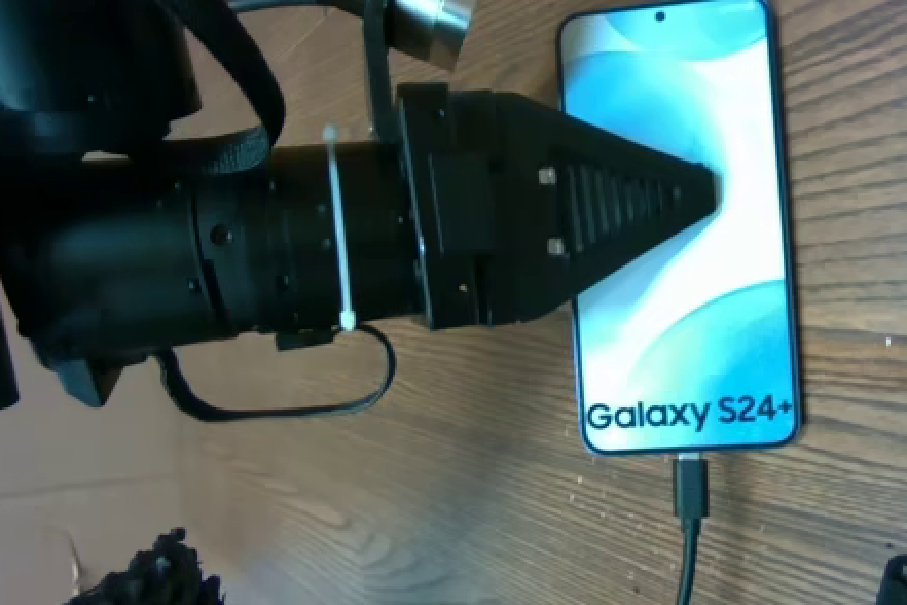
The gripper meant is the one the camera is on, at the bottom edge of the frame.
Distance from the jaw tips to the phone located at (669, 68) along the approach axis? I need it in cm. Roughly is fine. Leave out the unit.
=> 18
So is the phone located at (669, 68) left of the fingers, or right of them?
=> right
